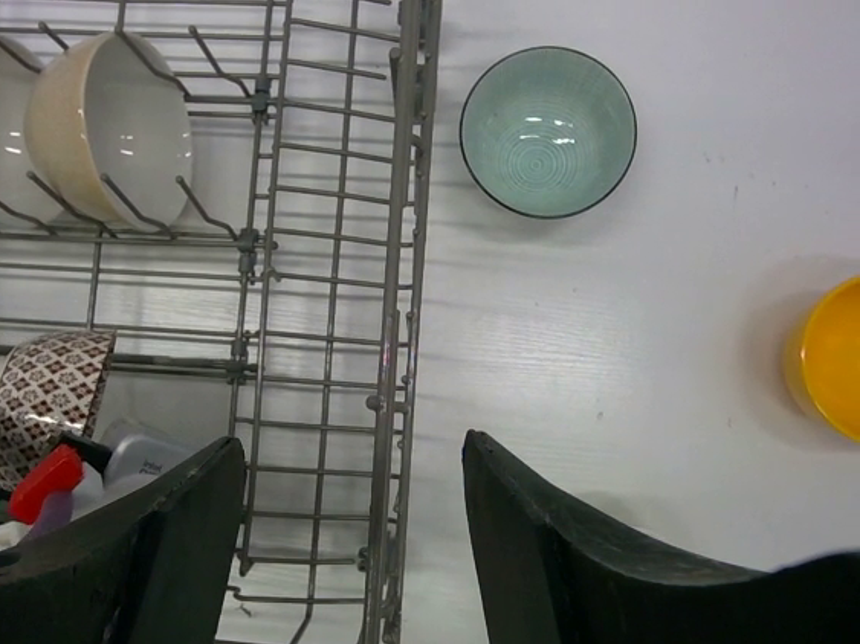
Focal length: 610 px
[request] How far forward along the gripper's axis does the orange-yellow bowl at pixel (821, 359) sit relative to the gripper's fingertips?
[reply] approximately 7.3in
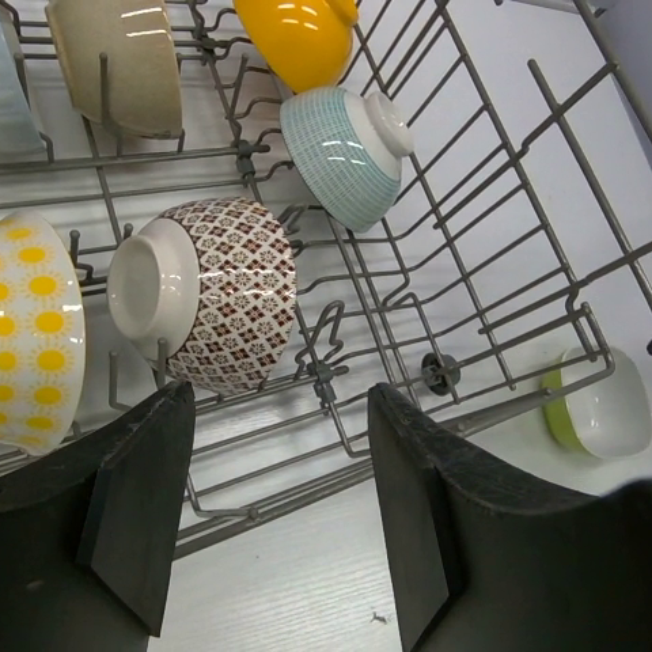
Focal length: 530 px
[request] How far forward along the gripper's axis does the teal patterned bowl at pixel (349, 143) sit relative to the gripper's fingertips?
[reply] approximately 9.2in
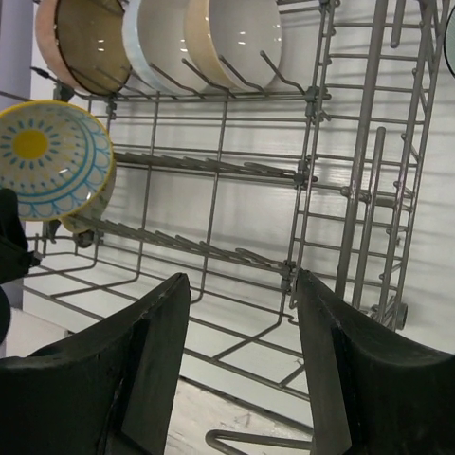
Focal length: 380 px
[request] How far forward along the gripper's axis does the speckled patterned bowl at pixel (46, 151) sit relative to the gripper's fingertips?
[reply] approximately 8.5in
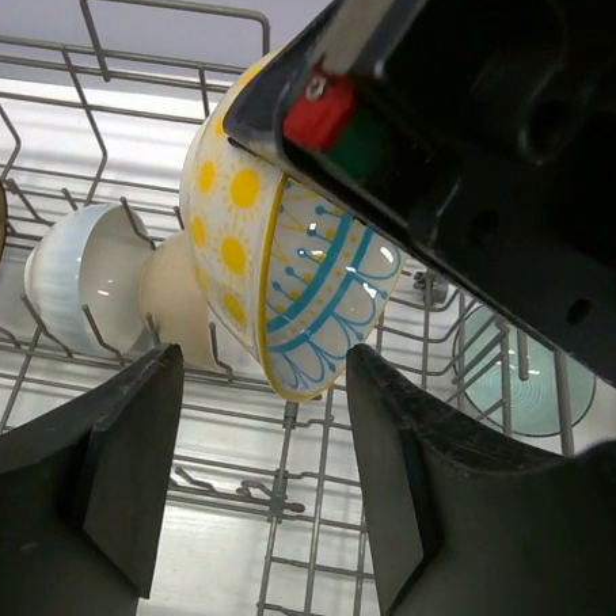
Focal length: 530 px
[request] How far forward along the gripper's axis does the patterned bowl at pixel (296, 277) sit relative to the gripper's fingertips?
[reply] approximately 2.3in
